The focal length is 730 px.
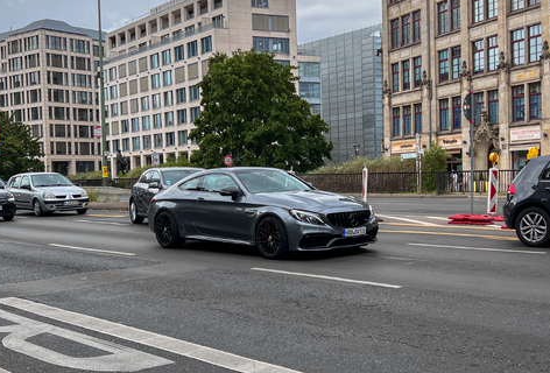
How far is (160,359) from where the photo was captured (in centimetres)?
529

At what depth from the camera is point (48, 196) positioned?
81.6 ft

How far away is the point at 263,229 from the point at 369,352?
5.89 m

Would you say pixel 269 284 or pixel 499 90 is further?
pixel 499 90

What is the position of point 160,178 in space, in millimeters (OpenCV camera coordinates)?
(-3072, -202, 19722)

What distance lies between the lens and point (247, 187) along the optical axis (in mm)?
11743

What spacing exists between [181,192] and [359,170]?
1183 inches

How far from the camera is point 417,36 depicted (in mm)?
55281

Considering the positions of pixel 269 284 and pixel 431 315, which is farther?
pixel 269 284

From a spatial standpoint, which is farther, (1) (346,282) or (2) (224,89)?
(2) (224,89)

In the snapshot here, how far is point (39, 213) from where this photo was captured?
82.5 feet

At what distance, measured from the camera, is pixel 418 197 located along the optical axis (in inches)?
1356

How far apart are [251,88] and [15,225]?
106ft

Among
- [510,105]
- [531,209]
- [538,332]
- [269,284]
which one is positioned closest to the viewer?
[538,332]

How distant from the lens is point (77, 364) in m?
5.23

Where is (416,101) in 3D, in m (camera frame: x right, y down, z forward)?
(10.68, -6.37, 55.34)

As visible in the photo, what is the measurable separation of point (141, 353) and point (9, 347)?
1143 millimetres

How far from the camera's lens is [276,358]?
5.25 metres

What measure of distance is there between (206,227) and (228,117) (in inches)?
1568

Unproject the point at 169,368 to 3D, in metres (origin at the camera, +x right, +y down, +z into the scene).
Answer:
(-0.72, 1.25, 5.04)

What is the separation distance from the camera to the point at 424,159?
3726 centimetres

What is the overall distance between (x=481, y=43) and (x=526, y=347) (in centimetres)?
4748

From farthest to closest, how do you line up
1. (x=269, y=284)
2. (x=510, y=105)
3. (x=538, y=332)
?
1. (x=510, y=105)
2. (x=269, y=284)
3. (x=538, y=332)
